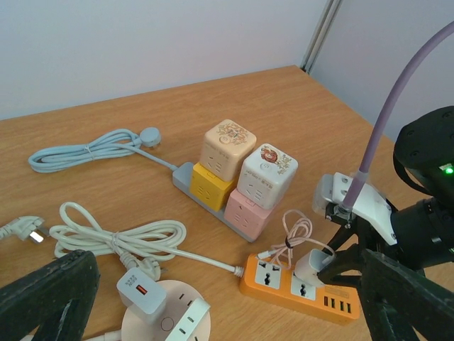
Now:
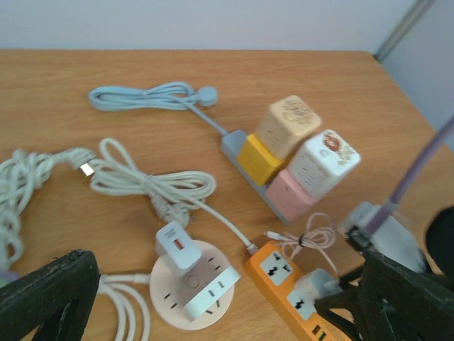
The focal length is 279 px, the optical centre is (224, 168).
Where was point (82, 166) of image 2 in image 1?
[31, 234]
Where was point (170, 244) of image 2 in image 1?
[134, 292]
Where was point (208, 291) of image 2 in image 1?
[179, 330]
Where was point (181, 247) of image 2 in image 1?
[144, 292]
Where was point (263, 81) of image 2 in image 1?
[204, 111]
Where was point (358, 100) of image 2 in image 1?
[295, 110]
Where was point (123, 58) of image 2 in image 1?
[60, 117]
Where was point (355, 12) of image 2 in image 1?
[273, 34]
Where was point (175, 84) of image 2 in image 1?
[117, 131]
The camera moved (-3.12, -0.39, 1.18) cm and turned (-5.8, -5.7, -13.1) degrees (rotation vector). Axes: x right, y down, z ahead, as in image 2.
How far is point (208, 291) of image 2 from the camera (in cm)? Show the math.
Match in image 1: (179, 330)
Lens distortion: small
With the camera's turn undone = (179, 330) rotated by (5.8, 5.7, 13.1) degrees = (178, 282)
Disparity in x = 178 - 208 = -30 px
Pixels from centre = 178 - 224 = -46 px
Depth = (focal length · move right - pixels from centre · move ahead) / disparity = (279 · (-3.12) - (-46) · 1.18) / (-30) = (-870.48 - (-54.28)) / (-30) = -816.2 / (-30) = 27.2 cm
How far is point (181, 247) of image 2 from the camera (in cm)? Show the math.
Match in image 1: (144, 292)
Lens distortion: small
With the camera's turn undone = (144, 292) rotated by (5.8, 5.7, 13.1) degrees = (154, 240)
Disparity in x = 154 - 181 = -27 px
Pixels from centre = 154 - 224 = -70 px
Depth = (focal length · move right - pixels from centre · move ahead) / disparity = (279 · (-3.12) - (-70) · 1.18) / (-27) = (-870.48 - (-82.6)) / (-27) = -787.88 / (-27) = 29.2 cm
